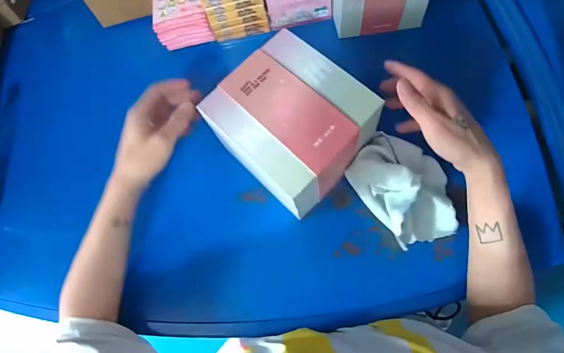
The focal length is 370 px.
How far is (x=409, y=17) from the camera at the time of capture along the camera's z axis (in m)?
0.46

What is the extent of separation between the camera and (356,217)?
0.43 m

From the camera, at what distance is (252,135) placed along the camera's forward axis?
34.7 centimetres

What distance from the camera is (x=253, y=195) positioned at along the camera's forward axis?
456 millimetres

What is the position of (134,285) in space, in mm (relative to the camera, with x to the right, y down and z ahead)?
(-202, 164, 479)

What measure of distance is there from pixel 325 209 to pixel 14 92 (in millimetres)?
602

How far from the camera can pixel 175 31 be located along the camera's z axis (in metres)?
0.48

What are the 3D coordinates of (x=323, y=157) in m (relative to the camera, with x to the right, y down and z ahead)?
(0.037, -0.016, 0.335)

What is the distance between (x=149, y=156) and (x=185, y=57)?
0.771 feet

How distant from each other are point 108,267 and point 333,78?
1.052 ft

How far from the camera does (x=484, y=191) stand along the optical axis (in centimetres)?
33.0

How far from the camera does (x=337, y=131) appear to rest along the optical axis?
33.9cm

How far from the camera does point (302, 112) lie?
34.7cm

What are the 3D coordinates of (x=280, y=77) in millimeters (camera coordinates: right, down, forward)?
(-1, -99, 361)

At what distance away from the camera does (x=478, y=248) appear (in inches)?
13.83
